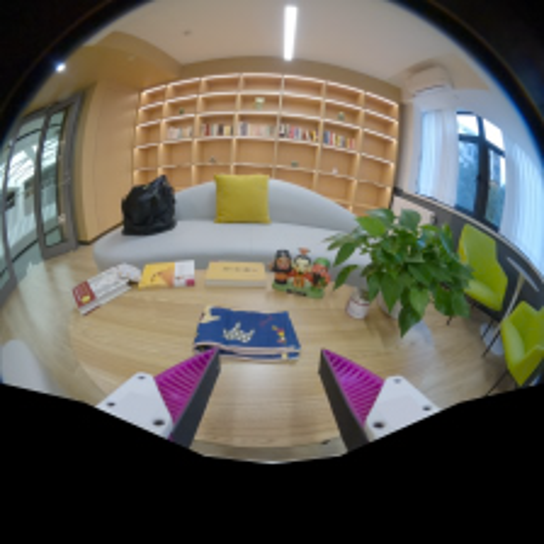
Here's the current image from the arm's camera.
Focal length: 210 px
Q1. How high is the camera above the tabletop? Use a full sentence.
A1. The lens's height over the tabletop is 38.8 centimeters.

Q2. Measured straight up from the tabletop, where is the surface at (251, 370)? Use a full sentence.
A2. Measured up from the tabletop, the surface at (251, 370) is at 0.0 centimeters.

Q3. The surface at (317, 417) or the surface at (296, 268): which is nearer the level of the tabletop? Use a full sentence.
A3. Of the surface at (317, 417) and the surface at (296, 268), the surface at (317, 417) is lower.

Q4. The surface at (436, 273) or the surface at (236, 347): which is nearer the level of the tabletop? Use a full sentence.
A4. The one that's lower is the surface at (236, 347).

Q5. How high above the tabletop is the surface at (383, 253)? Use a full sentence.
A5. Measured up from the tabletop, the surface at (383, 253) is at 22.1 centimeters.

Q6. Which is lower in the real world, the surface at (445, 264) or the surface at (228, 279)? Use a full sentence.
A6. The one that's lower is the surface at (228, 279).

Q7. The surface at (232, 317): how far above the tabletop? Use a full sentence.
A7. The surface at (232, 317) is 1.6 centimeters above the tabletop.

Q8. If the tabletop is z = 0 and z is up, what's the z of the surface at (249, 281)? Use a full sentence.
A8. Relative to the tabletop, the height of the surface at (249, 281) is 1.9 centimeters.

